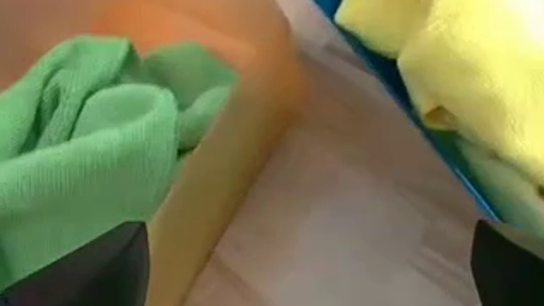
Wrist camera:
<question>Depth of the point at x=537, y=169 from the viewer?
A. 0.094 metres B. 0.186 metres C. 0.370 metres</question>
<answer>B</answer>
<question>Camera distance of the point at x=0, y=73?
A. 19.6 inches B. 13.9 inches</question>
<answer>B</answer>
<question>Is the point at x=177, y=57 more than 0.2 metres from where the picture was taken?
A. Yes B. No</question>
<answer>A</answer>
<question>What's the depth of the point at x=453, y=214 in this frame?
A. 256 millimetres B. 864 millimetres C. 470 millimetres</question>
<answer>A</answer>
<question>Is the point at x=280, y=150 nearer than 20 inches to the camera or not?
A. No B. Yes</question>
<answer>B</answer>
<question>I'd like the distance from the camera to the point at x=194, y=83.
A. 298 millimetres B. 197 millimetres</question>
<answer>A</answer>
